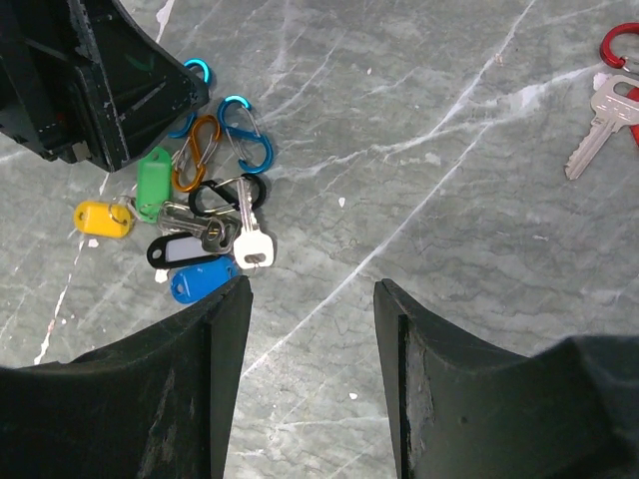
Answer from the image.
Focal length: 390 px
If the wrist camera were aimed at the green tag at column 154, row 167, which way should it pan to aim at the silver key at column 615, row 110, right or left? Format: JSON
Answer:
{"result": "right"}
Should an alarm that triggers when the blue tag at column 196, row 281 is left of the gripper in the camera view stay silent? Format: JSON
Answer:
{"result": "no"}
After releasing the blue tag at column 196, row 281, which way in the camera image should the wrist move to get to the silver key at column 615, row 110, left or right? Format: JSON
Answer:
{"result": "right"}
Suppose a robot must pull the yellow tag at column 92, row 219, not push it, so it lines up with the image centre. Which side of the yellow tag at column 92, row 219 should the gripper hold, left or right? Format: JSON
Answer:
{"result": "right"}
